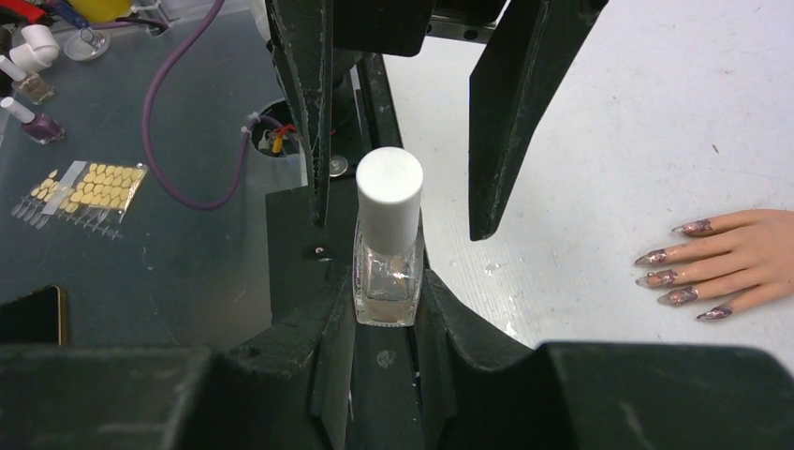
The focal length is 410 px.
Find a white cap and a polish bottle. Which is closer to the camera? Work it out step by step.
White cap: at (389, 175), depth ≈ 9.1 cm
Polish bottle: at (28, 84), depth ≈ 56.6 cm
Compare the depths: 9.1 < 56.6
Closer: white cap
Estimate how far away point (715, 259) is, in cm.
37.5
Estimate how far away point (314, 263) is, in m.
0.431
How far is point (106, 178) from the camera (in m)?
0.511
